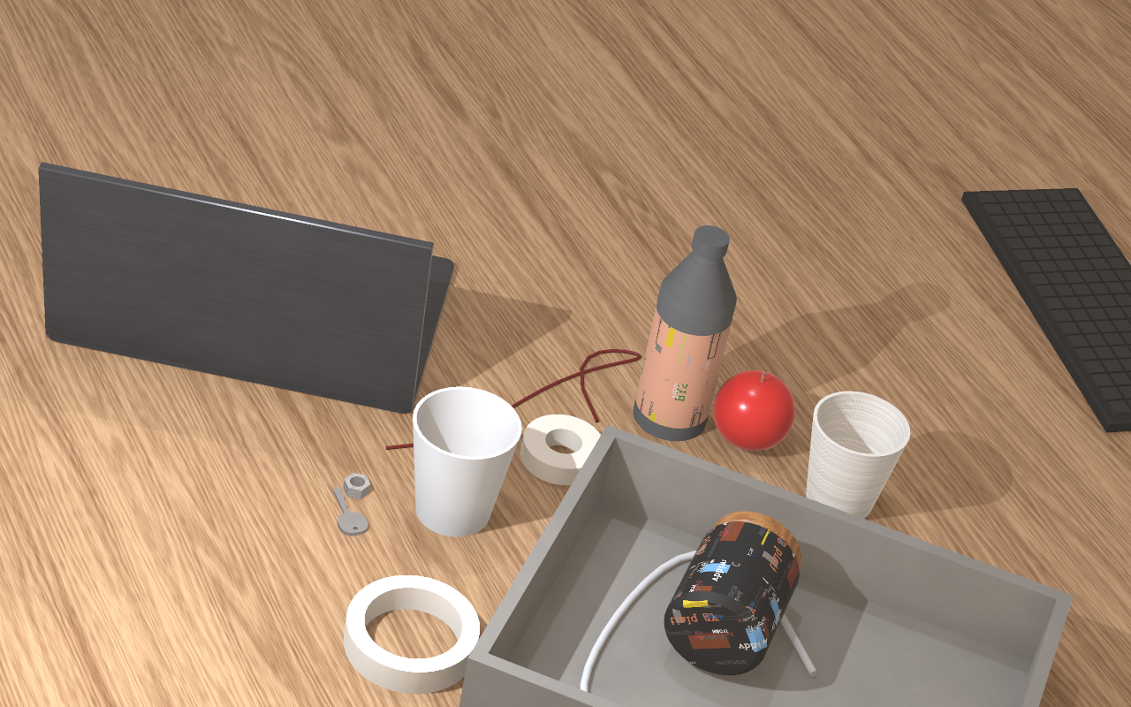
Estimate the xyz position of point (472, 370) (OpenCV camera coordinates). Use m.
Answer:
(-0.083, 0.015, 2.158)

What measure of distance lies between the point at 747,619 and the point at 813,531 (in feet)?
0.492

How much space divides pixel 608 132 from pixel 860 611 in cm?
68.9

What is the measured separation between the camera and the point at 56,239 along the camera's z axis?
79.03 inches

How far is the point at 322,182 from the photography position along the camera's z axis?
7.686 feet

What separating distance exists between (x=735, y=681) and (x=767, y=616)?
69 mm

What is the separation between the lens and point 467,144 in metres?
2.430

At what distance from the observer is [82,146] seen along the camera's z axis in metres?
2.329

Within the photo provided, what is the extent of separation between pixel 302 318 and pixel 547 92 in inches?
23.13

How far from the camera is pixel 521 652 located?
1.896m

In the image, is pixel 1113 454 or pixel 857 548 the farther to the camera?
pixel 1113 454

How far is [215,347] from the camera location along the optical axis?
6.801 feet

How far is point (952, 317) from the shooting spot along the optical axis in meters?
2.327

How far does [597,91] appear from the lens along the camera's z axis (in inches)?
100.05

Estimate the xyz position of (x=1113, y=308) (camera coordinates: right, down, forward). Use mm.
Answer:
(529, -43, 2349)

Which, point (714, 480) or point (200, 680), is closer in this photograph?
point (200, 680)

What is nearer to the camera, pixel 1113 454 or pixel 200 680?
pixel 200 680
